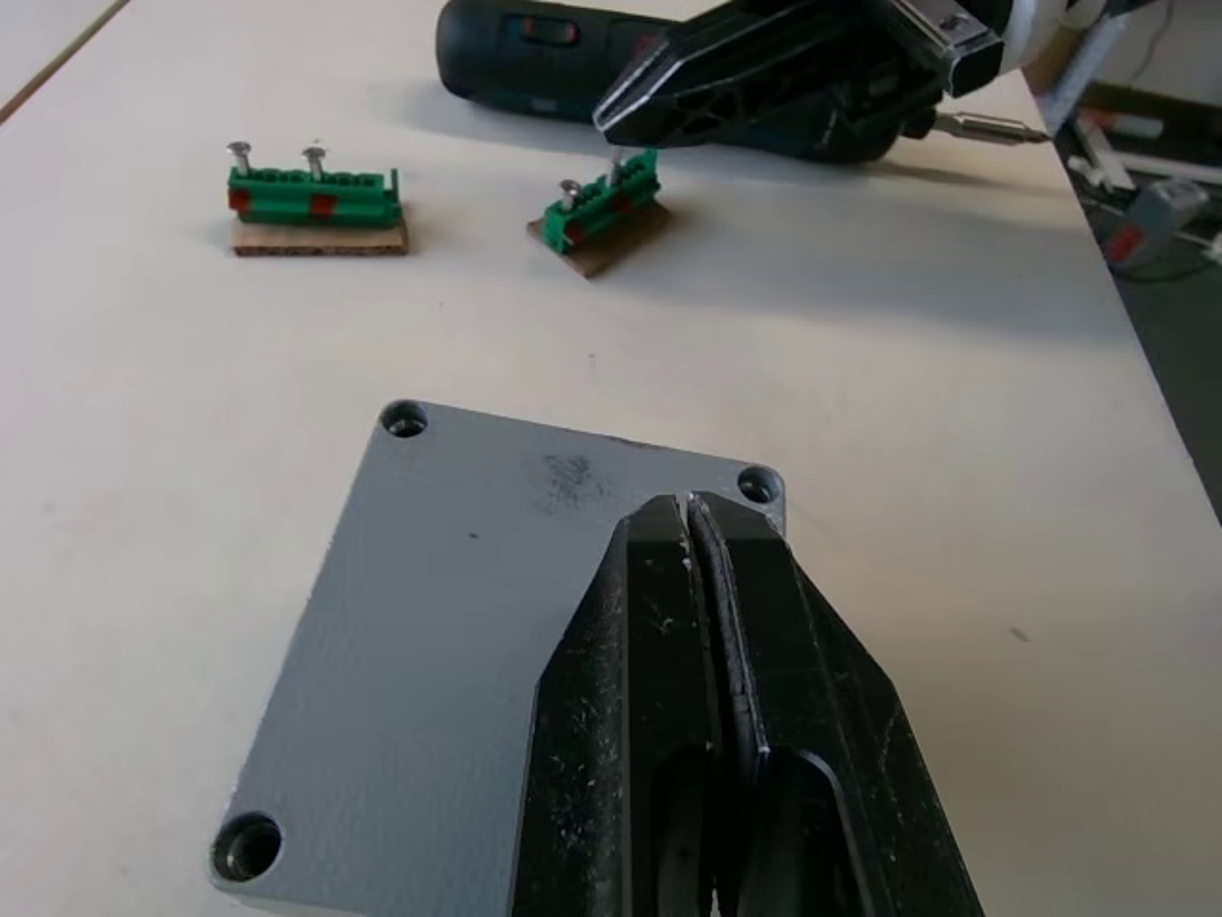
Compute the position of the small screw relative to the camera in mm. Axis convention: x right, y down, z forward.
(-106, -87, 210)
